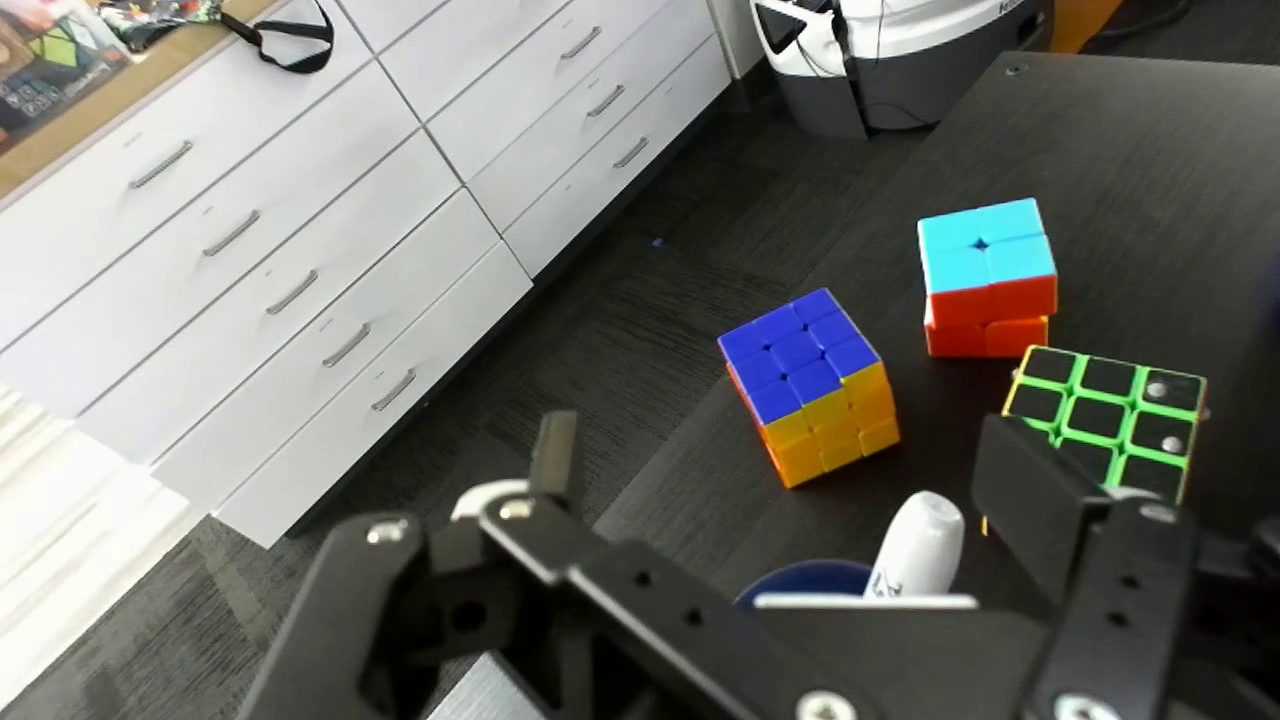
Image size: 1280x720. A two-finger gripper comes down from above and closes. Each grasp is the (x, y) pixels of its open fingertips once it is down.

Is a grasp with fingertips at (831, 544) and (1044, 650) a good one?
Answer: Yes

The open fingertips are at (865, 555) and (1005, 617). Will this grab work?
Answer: Yes

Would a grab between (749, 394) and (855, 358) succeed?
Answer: No

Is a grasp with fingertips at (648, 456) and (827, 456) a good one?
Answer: No

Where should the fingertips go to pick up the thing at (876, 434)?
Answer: [[736, 426], [885, 351]]

